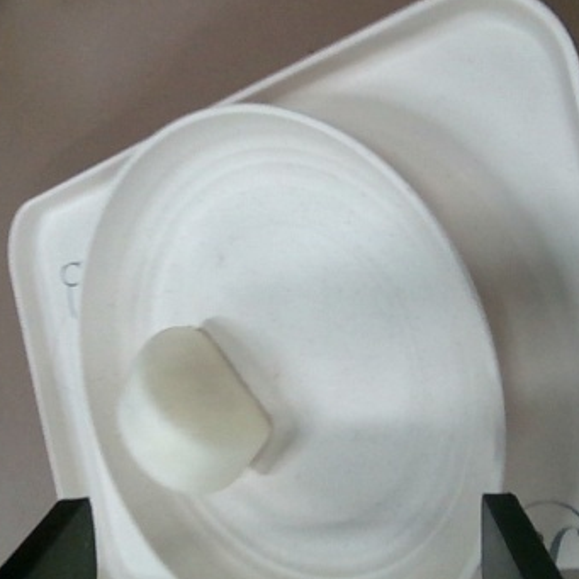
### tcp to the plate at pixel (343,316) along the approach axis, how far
Roughly 7.8 centimetres.

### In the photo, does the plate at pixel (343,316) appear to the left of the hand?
No.

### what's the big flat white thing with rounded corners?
a white tray

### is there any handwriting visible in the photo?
yes, a few pen marks

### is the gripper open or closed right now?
it's open

